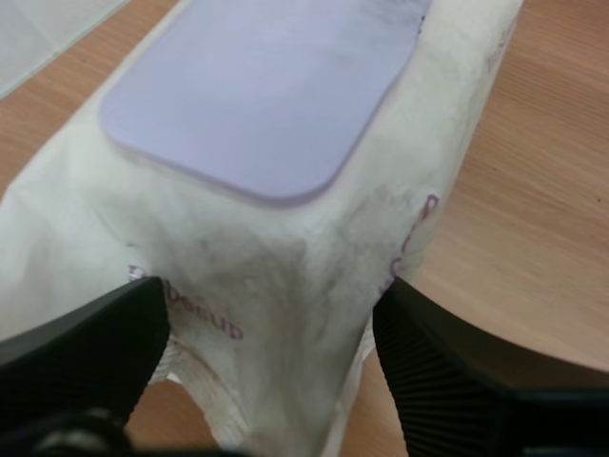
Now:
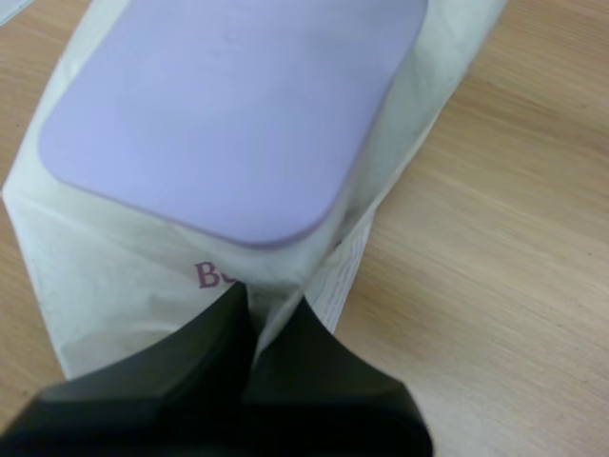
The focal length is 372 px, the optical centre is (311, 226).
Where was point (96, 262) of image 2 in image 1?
hidden
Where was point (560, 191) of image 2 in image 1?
[565, 300]
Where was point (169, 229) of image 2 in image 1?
hidden
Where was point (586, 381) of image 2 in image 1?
out of view
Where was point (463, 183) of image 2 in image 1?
[455, 284]
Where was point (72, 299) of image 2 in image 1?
hidden
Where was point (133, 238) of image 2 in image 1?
hidden
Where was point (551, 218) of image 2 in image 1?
[551, 332]
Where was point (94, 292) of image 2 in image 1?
hidden
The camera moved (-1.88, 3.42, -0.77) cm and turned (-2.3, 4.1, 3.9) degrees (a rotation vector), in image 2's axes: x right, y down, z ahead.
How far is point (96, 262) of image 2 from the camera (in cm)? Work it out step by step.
In image 1: hidden, so can't triangulate
Depth ~ 15.0 cm
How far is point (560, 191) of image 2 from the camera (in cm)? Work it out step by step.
In image 1: (565, 300)
Lens distortion: small
Without the rotation = (565, 300) rotated by (2.3, -4.1, -3.9) degrees = (530, 266)
Shift in y = 266 - 191 = 75 px
Pixels from centre = 266 - 226 = 40 px
Depth = (focal length * move down - pixels from centre * move ahead) / shift = (372 * 3.42 - 40 * (-0.77)) / 75 = (1272.24 - (-30.8)) / 75 = 1303.04 / 75 = 17.4 cm
